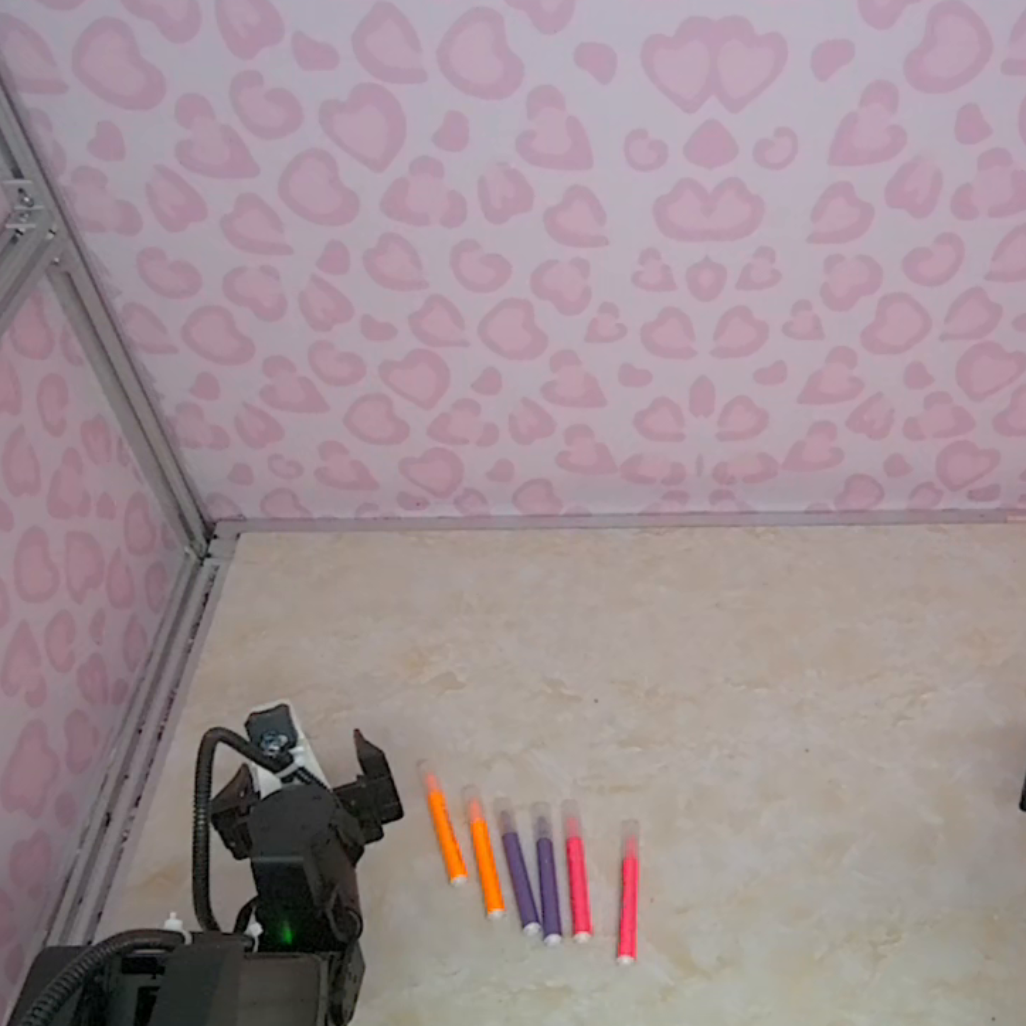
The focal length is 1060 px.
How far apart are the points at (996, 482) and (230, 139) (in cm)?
87.0
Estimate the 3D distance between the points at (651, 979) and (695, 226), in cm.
68.1
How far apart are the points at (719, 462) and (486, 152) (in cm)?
42.2
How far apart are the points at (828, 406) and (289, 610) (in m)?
0.629
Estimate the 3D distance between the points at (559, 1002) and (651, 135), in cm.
75.1
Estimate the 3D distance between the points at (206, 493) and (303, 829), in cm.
67.0
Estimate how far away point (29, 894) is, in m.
0.958
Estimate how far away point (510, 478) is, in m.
1.221
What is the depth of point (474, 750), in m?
1.041
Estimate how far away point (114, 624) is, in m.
1.113
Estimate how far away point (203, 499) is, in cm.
124.4
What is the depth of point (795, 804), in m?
1.003
